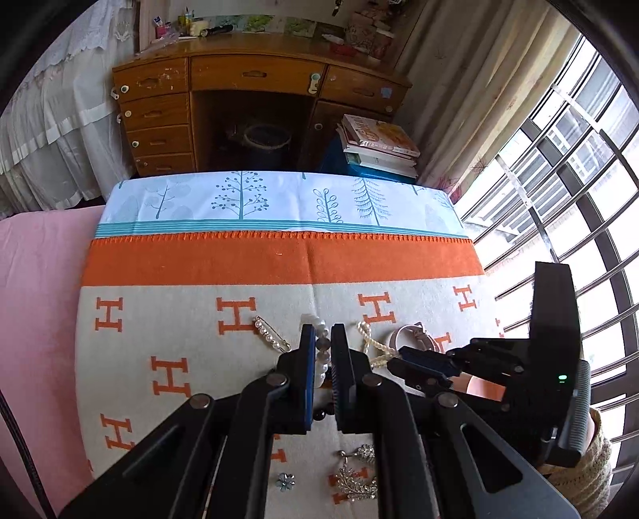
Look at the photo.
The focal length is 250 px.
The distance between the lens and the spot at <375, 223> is 38.0 centimetres.
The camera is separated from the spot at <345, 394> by 7.5 centimetres.
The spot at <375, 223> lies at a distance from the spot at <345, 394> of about 33.7 centimetres.
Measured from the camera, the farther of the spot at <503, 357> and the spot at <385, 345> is the spot at <385, 345>.
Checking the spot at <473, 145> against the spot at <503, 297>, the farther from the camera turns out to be the spot at <503, 297>.
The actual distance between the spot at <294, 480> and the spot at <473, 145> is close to 81.2 centimetres.
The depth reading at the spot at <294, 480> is 19.5 centimetres.
